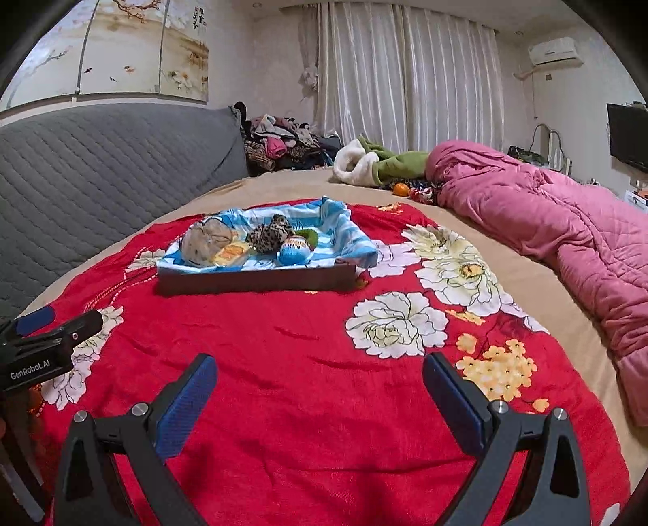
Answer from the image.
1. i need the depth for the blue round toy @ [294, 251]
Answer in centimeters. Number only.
35
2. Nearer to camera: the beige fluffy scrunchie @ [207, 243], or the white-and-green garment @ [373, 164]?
beige fluffy scrunchie
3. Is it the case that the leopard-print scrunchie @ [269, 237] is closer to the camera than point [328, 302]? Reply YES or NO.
NO
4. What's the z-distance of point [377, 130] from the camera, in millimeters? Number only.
2197
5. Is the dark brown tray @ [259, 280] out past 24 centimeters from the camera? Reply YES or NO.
YES
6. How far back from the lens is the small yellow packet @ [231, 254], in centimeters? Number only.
38
